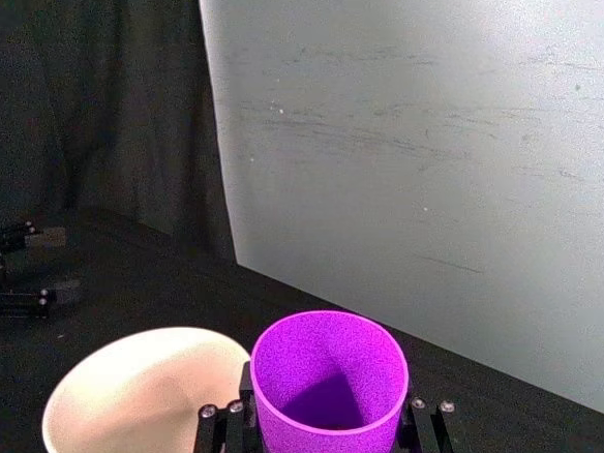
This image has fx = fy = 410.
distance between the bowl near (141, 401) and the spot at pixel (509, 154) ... 57.6 cm
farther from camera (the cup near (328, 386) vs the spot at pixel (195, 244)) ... the spot at pixel (195, 244)
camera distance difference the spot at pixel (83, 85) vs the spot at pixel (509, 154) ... 17.6 cm
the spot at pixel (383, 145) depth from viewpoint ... 72.3 cm
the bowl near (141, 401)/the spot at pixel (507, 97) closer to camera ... the bowl near (141, 401)
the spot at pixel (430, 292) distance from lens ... 75.2 cm
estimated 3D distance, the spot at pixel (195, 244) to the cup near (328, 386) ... 82.4 cm
